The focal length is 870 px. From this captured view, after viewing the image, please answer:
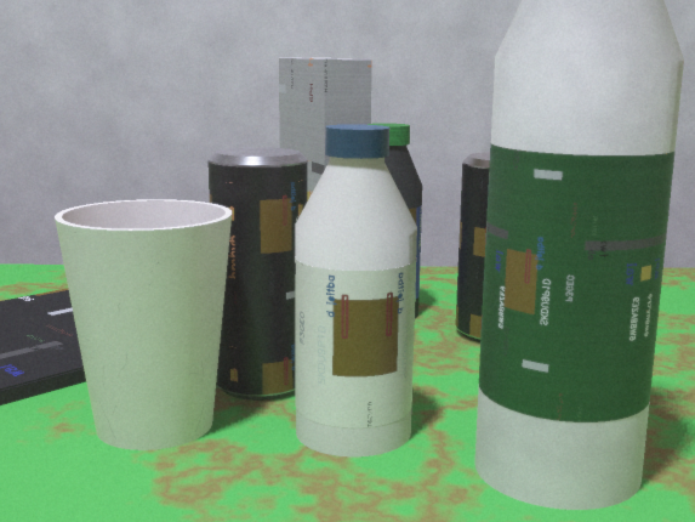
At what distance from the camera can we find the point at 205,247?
15.77 inches

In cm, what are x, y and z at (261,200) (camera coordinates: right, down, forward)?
(-4.4, -3.1, 44.9)

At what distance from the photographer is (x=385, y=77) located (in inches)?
40.96

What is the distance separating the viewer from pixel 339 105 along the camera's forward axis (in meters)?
0.635

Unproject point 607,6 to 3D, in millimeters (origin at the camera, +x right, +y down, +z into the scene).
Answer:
(98, -96, 325)

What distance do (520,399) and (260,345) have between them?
0.160 meters

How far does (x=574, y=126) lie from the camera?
1.081 ft

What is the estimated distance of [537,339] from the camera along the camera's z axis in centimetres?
35.3

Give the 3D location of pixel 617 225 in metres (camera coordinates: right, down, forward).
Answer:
(0.106, -0.014, 0.336)

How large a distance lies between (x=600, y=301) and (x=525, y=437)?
0.067 metres

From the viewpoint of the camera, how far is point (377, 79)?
104.1 centimetres

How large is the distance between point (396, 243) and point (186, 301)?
0.328 feet

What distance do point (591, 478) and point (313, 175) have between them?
14.24 inches

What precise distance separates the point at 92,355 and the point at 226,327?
0.082 m

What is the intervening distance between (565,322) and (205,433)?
193mm

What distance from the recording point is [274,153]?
46.3cm

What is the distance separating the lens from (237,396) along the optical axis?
1.572 feet

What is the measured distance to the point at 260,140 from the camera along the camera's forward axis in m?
1.054
